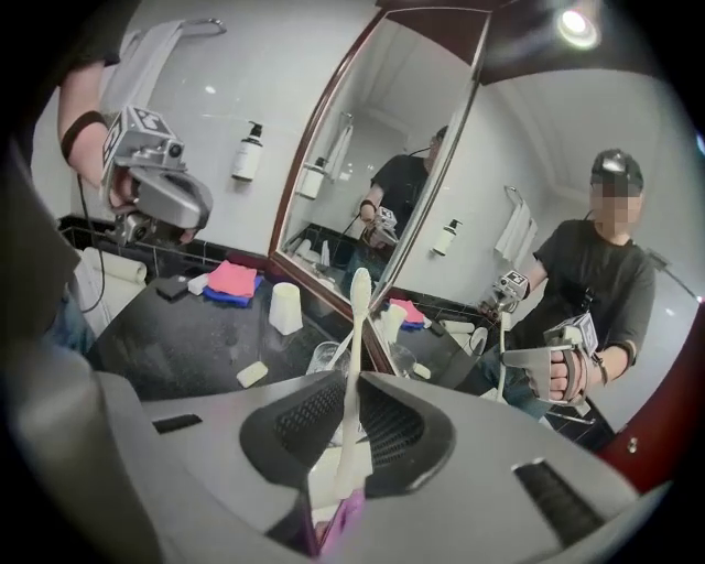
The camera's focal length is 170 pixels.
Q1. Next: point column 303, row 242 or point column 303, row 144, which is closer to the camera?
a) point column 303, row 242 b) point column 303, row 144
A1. b

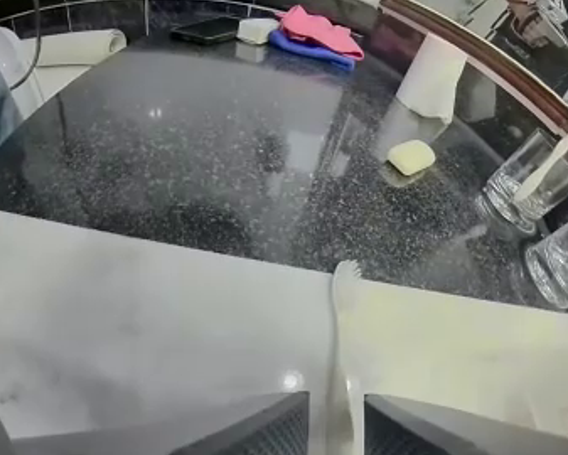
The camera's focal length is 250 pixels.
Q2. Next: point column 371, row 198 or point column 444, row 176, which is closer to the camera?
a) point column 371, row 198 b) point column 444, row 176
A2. a

